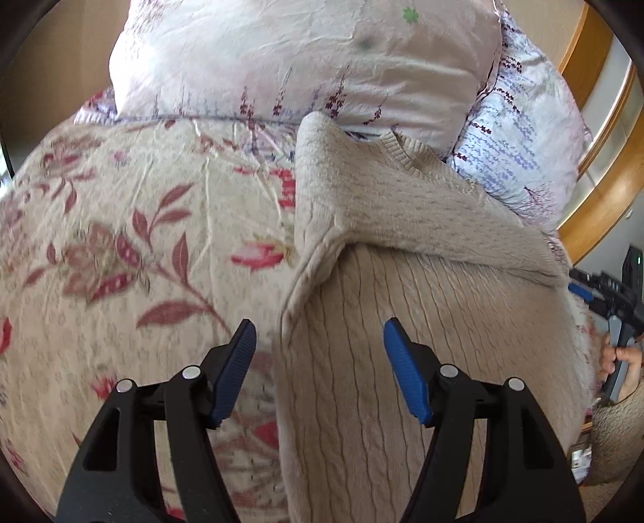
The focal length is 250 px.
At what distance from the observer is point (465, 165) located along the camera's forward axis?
31.9cm

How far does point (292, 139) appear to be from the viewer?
0.813 feet

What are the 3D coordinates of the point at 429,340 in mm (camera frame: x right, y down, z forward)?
(71, 49, 145)

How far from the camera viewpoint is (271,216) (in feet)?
0.58

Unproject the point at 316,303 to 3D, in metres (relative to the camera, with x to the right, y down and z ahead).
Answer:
(-0.001, 0.022, 0.140)

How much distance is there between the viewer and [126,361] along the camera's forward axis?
0.09 m

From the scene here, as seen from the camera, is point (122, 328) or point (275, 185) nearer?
point (122, 328)

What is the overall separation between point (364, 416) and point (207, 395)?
8.0cm

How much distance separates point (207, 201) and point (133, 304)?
9.3 centimetres

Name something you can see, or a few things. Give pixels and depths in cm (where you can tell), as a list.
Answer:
- wooden headboard [596, 201]
- beige cable-knit sweater [423, 306]
- floral bedspread [121, 250]: 12.7 cm

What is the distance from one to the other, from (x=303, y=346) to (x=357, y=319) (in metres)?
0.04

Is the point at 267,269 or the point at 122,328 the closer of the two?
the point at 122,328

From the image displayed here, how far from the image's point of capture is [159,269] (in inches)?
5.12

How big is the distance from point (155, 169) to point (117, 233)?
76 mm

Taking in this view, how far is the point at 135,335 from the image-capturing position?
0.10 meters

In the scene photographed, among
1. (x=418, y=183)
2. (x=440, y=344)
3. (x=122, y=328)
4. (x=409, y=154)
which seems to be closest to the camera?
(x=122, y=328)

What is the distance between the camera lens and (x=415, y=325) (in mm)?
150

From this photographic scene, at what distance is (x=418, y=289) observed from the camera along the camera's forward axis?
0.17 metres
